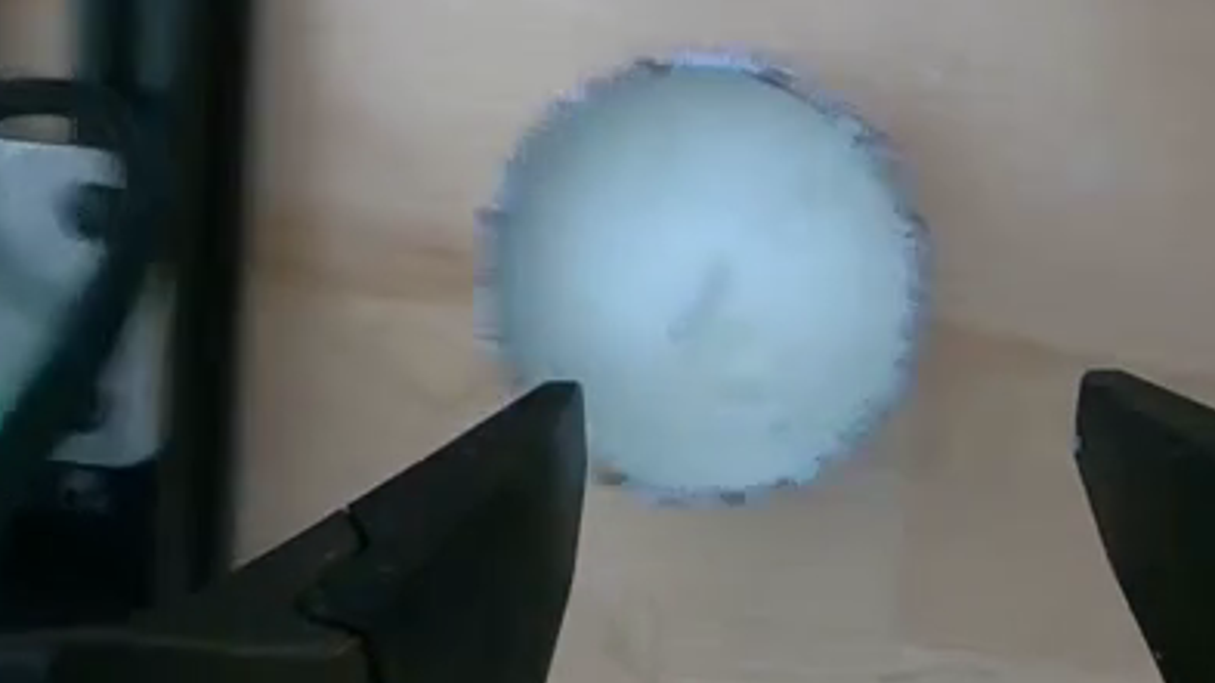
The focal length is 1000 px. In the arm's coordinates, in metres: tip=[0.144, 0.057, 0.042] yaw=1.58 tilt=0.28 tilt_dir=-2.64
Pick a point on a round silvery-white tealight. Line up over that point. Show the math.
Round silvery-white tealight: at (706, 273)
Spot straight below the gripper: (828, 369)
Error right in the picture ≈ -0.016 m
Error up in the picture ≈ 0.012 m
Picture right, in the arm's axes = (cos(yaw), sin(yaw)) = (cos(1.58), sin(1.58)) = (-0.009, 1.000)
Picture up, in the arm's axes = (-sin(yaw), cos(yaw)) = (-1.000, -0.009)
Move = error right · picture right + error up · picture up = -0.016 · (-0.009, 1.000) + 0.012 · (-1.000, -0.009) = (-0.012, -0.016) m
Target = tip + move = (0.144, 0.057) + (-0.012, -0.016) = (0.132, 0.041) m
Length of the move = √((-0.012)² + (-0.016)²) = 0.02000 m
Lined up before the move (within 0.02 m)? 0.02000 ≥ 0.02, so no
